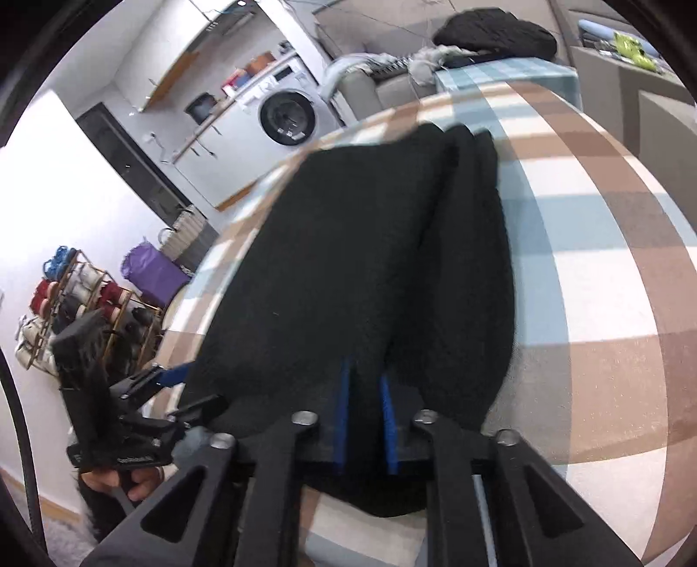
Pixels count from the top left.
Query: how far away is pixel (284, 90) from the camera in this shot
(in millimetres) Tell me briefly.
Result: Approximately 1551 millimeters.
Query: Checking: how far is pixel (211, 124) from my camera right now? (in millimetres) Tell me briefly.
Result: The camera is 1914 millimeters from pixel (211, 124).
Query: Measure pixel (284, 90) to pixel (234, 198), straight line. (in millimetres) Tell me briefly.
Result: 1517 millimeters
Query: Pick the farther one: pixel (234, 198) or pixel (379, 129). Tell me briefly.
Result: Pixel (234, 198) is deeper.
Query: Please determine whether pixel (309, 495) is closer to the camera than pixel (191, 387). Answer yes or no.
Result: yes
